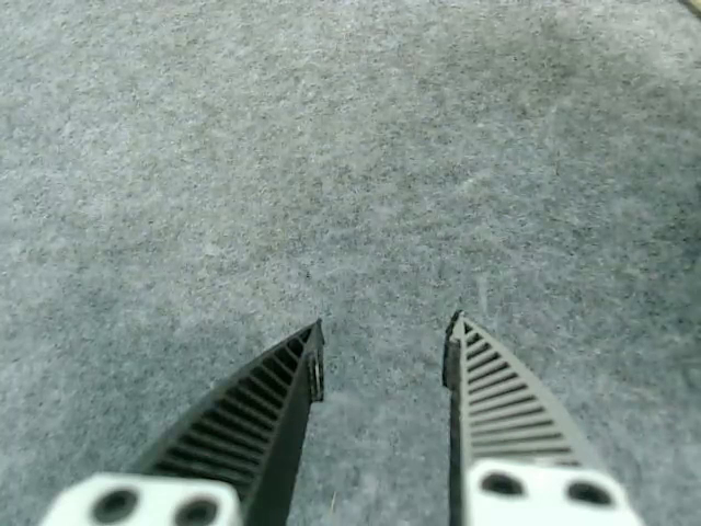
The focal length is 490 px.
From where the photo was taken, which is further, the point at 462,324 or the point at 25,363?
the point at 25,363

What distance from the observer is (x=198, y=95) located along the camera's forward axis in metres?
0.254

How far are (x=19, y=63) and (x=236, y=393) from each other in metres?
0.293

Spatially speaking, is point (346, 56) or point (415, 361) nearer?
point (415, 361)

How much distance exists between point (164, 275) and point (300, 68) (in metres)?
0.126

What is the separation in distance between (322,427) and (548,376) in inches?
3.02

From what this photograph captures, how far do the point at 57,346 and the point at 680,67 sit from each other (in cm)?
28.6

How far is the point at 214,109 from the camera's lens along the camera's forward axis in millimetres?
248

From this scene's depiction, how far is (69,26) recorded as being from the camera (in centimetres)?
30.2

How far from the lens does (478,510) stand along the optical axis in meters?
0.069

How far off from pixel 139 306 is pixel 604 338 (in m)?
0.173

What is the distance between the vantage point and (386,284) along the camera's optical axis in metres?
0.188

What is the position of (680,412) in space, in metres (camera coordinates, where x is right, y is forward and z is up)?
(0.102, 0.153, -0.047)

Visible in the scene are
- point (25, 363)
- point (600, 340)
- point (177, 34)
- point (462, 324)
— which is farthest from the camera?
point (177, 34)

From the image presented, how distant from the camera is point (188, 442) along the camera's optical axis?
0.088 metres

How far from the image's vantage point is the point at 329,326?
0.599 ft

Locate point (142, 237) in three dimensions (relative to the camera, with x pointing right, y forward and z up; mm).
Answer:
(-90, 216, 11)

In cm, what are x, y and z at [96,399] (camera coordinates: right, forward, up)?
(-9.3, 18.4, -5.1)

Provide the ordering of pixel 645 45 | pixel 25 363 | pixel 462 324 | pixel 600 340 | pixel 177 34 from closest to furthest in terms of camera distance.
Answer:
1. pixel 462 324
2. pixel 600 340
3. pixel 25 363
4. pixel 645 45
5. pixel 177 34

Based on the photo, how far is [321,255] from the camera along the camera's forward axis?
0.649ft

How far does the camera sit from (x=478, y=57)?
0.780ft

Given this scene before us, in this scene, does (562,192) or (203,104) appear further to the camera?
(203,104)

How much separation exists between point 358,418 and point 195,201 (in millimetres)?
121
